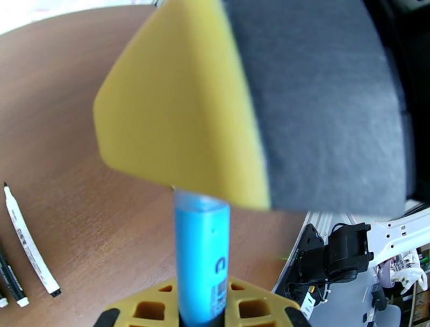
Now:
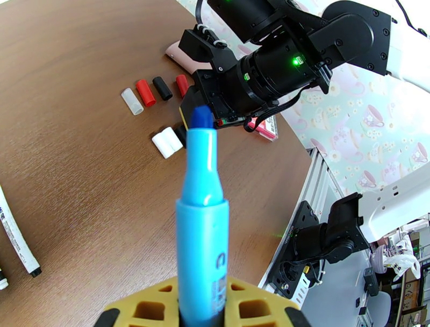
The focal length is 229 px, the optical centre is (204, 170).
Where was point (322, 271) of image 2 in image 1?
[327, 290]
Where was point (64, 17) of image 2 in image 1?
[74, 49]
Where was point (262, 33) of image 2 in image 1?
moved
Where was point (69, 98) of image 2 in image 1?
[83, 133]
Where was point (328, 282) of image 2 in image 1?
[333, 300]
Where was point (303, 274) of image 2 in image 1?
[308, 294]
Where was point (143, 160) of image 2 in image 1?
[155, 192]
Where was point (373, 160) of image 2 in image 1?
hidden
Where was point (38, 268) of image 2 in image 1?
[58, 289]
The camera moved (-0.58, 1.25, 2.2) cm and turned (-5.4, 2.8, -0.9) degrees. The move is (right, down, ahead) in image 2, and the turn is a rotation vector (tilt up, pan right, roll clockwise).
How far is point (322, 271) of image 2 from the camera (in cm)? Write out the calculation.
Match in image 1: (327, 290)
Lens distortion: too large to triangulate
Depth by eye: about 37.8 cm
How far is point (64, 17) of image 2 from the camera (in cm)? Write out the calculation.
Match in image 1: (74, 49)
Lens distortion: too large to triangulate
Depth by eye: about 26.2 cm
